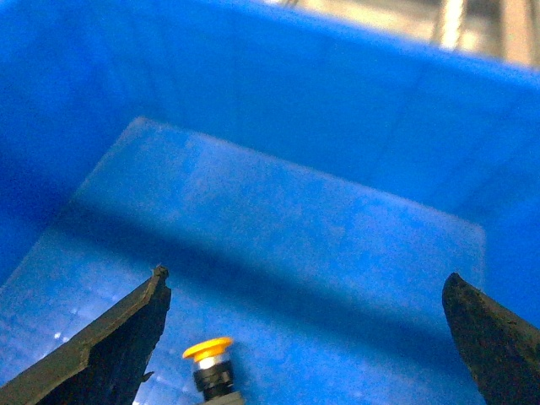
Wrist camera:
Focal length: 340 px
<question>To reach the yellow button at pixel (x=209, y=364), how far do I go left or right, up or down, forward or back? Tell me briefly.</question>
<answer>That's 5.8 centimetres left, 14.6 centimetres down and 7.9 centimetres forward.</answer>
